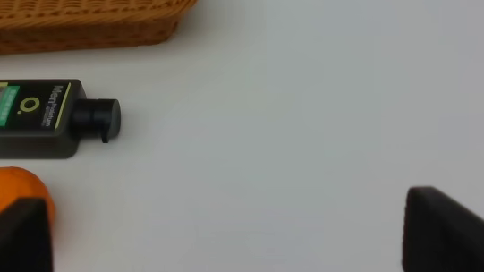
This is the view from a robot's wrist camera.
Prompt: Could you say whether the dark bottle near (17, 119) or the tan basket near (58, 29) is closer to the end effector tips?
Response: The dark bottle

